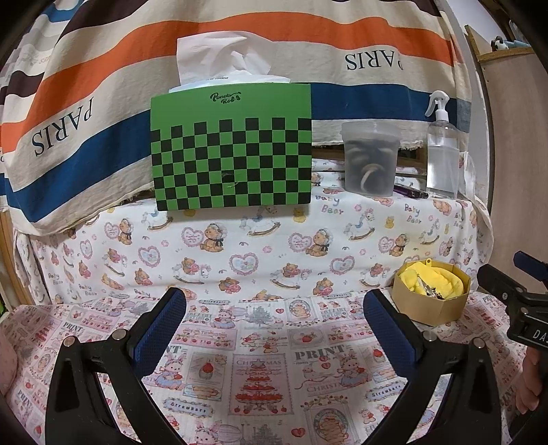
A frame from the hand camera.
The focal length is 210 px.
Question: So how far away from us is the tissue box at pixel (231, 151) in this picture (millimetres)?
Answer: 200 mm

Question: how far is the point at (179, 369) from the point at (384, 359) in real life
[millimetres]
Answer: 211 mm

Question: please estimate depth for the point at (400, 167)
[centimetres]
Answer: 35.5 cm

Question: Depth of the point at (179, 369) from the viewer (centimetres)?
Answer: 16.1 cm

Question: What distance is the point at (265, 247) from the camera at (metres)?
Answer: 0.259 m

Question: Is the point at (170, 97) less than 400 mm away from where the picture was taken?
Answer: yes

